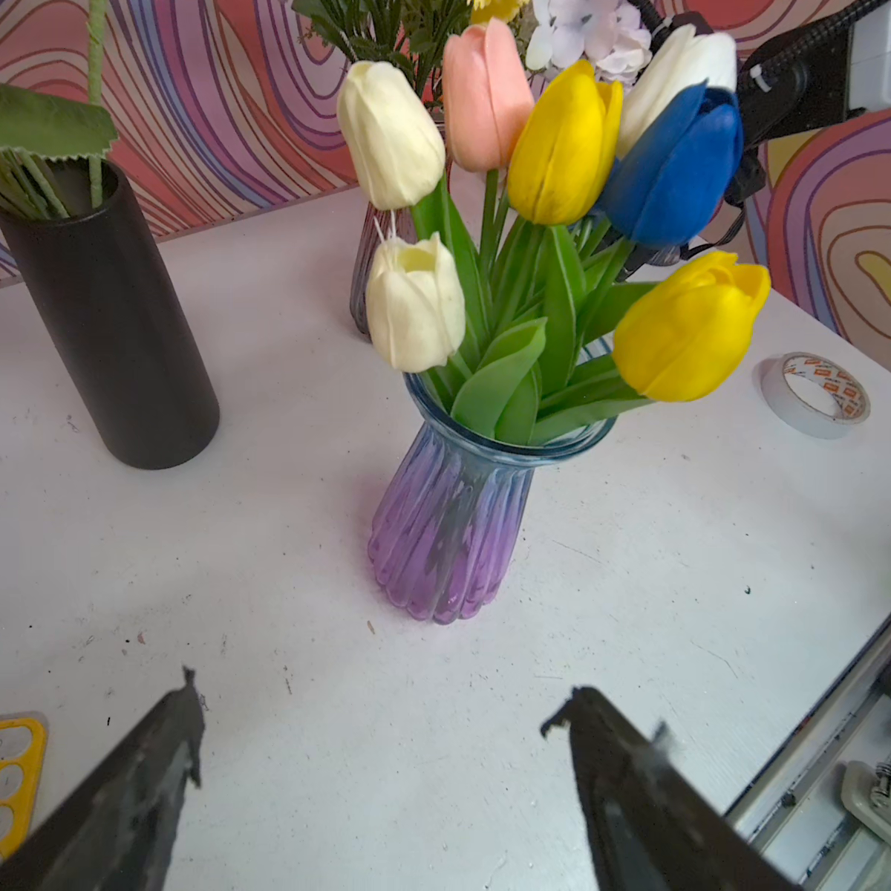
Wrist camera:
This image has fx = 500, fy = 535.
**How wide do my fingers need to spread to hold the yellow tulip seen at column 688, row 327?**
0.031 m

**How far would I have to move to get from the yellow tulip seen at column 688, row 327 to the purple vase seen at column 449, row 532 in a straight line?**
0.174 m

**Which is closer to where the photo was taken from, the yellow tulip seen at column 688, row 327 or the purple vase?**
the yellow tulip

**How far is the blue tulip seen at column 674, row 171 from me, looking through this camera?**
0.147 m

